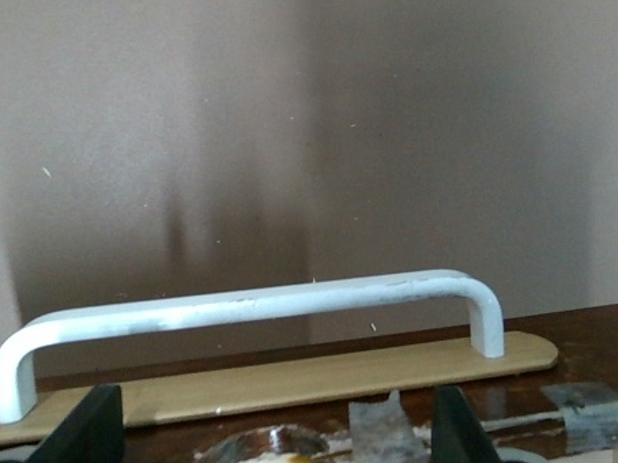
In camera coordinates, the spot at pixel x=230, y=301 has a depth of 6.8 in.
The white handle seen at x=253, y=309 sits 6.8 in from the camera.
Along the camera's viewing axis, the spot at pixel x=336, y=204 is 12.6 in out.
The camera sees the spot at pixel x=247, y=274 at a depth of 12.7 in.
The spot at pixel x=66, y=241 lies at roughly 12.0 in from the camera.
